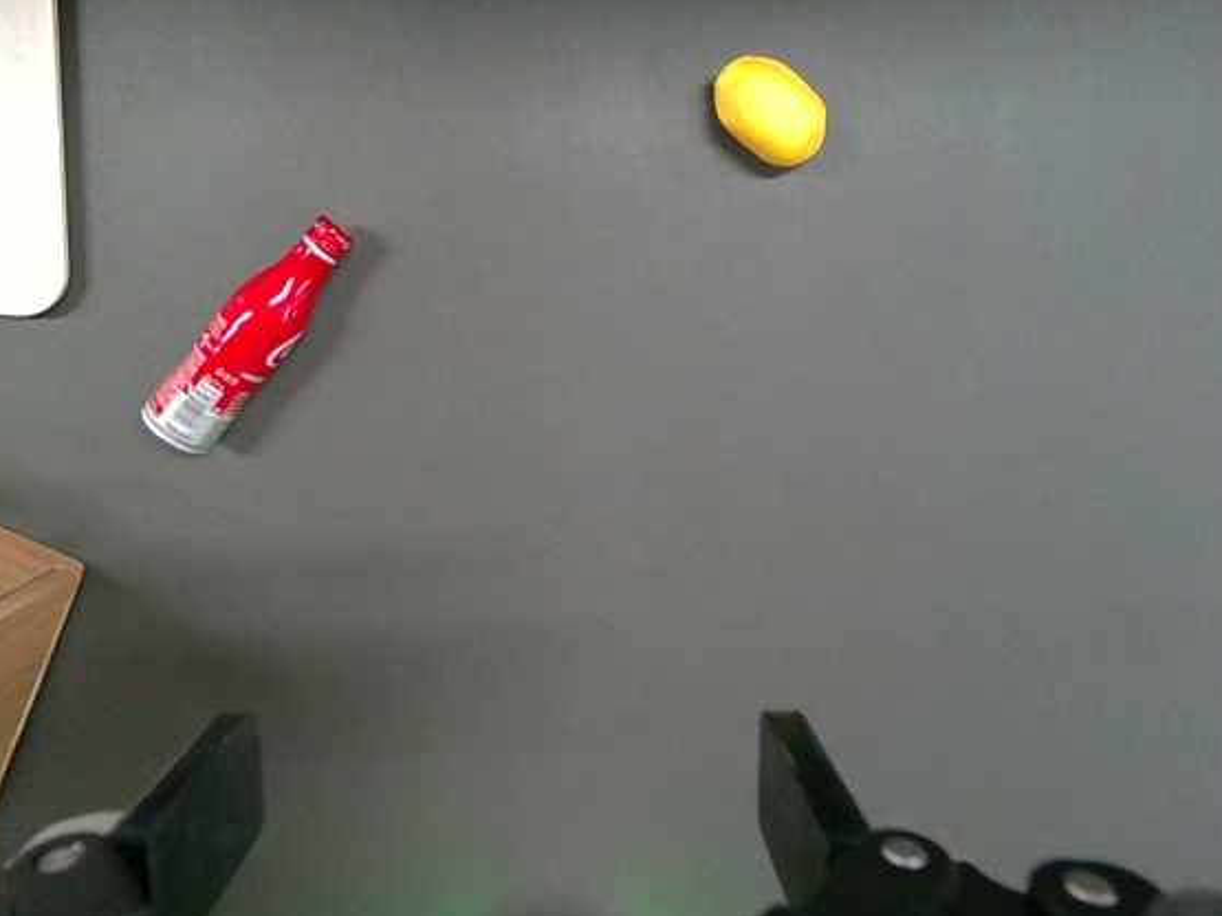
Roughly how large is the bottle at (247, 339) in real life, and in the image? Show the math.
Actual size ~ 19.1 cm
Endpoints: (166, 441), (338, 226)
Apparent size = sqrt((338 - 166)**2 + (441 - 226)**2) = 275 px
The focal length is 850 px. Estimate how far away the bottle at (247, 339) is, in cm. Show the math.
Distance = focal length * actual size / apparent size = 850 * 19.1 / 275 = 59.0 cm
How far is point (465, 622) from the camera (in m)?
0.641
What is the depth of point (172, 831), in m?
0.110
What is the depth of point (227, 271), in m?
0.606
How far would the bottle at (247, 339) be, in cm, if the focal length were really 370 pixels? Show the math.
Distance = focal length * actual size / apparent size = 370 * 19.1 / 275 = 25.7 cm
